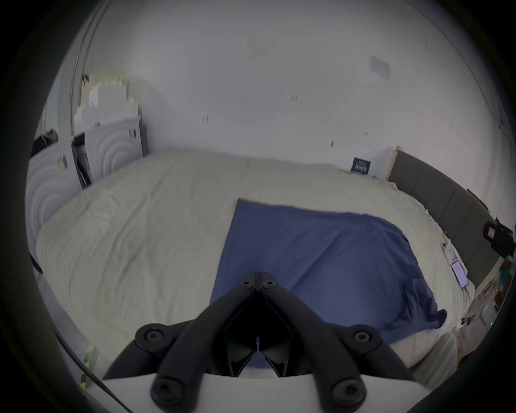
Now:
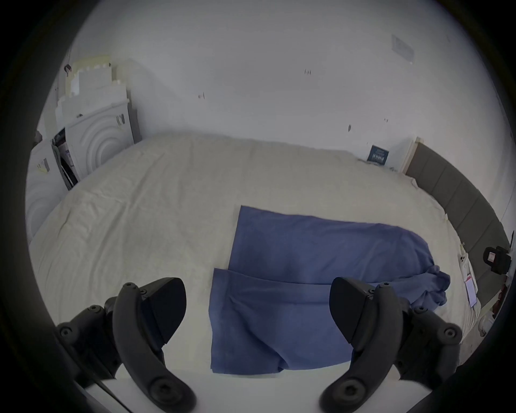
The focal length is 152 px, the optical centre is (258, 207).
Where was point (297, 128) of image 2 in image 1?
[286, 145]
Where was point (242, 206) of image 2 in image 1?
[238, 199]
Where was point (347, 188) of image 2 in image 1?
[324, 190]
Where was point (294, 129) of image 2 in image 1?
[283, 147]
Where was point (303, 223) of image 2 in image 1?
[283, 210]
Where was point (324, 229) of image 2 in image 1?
[300, 215]
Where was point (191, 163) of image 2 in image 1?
[198, 172]
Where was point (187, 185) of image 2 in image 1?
[197, 186]
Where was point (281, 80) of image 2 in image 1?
[272, 105]
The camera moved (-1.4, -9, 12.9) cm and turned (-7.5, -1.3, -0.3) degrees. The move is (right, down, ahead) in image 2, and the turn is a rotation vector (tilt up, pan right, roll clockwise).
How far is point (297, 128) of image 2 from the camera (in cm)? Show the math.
Same point in image 1: (286, 145)
Lens distortion: too large to triangulate
Estimated depth ~ 86.8 cm
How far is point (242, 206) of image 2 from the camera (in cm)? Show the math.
Same point in image 1: (238, 199)
Lens distortion: small
Corrected for the turn = (238, 199) rotated by (7.5, 1.3, 0.3) degrees = (241, 179)
Shift in y = 179 - 206 = -27 px
Pixels from centre = 179 - 207 = -28 px
Depth = (focal length * move down - pixels from centre * move ahead) / shift = (152 * (-9) - (-28) * 12.9) / (-27) = (-1368 - (-361.2)) / (-27) = -1006.8 / (-27) = 37.3 cm
